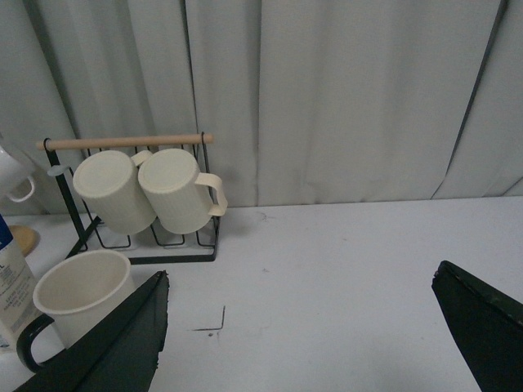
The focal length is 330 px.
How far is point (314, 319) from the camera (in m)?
0.40
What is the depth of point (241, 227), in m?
0.57
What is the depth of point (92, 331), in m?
0.07
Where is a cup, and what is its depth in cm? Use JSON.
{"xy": [172, 180], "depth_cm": 39.4}
